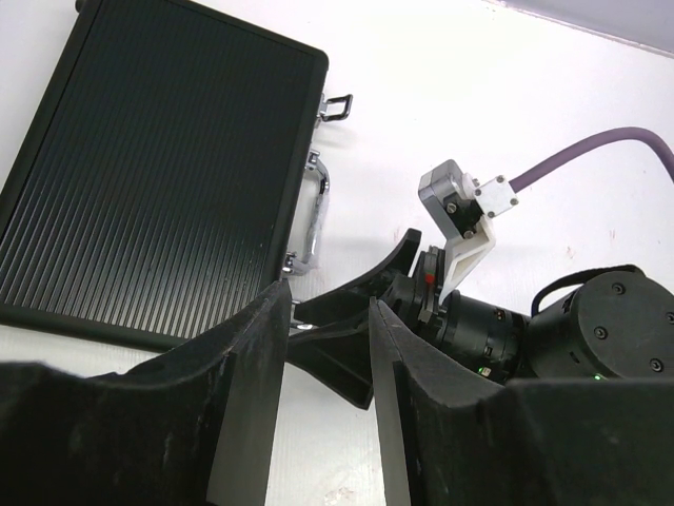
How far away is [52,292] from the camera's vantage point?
0.280 m

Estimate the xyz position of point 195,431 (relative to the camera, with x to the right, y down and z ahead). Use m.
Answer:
(-0.022, 0.027, 0.063)

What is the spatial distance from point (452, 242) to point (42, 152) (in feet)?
0.965

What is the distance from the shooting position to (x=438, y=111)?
1.629 ft

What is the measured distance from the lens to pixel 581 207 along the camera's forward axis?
53.7 centimetres

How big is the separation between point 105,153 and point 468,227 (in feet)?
0.879

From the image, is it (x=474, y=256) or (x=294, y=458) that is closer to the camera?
(x=474, y=256)

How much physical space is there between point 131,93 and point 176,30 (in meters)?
0.072

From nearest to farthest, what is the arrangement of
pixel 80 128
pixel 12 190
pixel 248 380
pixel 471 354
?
1. pixel 248 380
2. pixel 471 354
3. pixel 12 190
4. pixel 80 128

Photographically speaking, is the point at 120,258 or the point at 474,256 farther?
the point at 120,258

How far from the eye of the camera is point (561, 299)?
0.220 meters

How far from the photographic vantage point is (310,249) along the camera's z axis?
403mm

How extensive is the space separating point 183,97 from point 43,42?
0.529 feet

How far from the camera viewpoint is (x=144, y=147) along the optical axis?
12.57 inches

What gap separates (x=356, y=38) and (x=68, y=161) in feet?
1.117

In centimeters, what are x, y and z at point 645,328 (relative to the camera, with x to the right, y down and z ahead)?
(14.6, 3.4, 19.5)

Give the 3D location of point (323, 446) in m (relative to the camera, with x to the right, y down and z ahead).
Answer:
(-0.015, 0.173, 0.377)

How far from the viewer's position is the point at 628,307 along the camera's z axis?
0.199 meters

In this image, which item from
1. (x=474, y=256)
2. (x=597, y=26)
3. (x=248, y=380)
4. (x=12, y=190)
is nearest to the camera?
(x=248, y=380)

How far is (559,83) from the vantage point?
22.58 inches

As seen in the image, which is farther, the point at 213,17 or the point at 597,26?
the point at 597,26

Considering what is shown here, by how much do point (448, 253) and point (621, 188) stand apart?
0.468 metres

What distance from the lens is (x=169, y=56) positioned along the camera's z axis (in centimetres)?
34.1
